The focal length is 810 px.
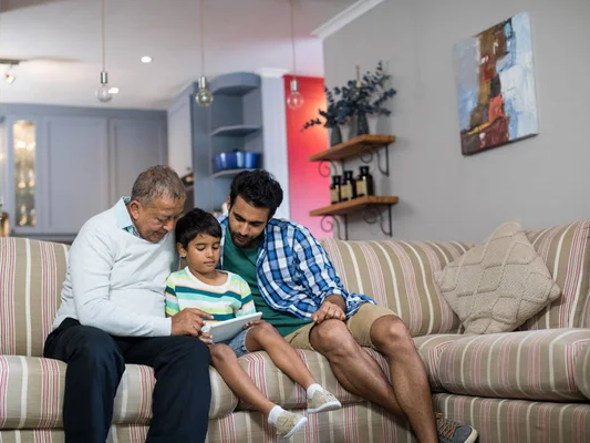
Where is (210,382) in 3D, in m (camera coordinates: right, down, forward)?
(-0.25, 0.47, 2.36)

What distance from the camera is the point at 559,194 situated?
3852 mm

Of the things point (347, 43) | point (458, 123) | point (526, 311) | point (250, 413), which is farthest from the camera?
point (347, 43)

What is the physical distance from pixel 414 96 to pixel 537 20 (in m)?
1.10

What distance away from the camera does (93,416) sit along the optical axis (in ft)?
6.83

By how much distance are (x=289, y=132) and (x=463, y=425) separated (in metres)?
4.97

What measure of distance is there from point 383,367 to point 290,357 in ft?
1.18

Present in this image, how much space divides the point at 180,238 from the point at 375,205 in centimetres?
286

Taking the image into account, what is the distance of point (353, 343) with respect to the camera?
2552 millimetres

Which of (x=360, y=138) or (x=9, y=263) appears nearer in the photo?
(x=9, y=263)

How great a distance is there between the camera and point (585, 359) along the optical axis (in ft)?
7.21

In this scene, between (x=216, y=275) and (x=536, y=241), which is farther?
(x=536, y=241)

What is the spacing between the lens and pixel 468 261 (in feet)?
10.9

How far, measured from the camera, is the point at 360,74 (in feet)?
18.2

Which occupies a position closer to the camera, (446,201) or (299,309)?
(299,309)

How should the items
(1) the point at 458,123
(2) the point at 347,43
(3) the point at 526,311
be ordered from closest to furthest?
(3) the point at 526,311
(1) the point at 458,123
(2) the point at 347,43

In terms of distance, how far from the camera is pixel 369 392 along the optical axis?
2.57 m

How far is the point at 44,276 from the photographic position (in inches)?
112

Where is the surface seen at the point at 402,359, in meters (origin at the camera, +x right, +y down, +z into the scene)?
(0.33, 0.43, 2.52)

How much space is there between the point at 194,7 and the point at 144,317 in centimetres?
358

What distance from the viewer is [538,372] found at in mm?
2354

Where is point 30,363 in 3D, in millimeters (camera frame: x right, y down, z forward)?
(-733, 394, 2228)

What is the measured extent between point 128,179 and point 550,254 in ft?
19.4
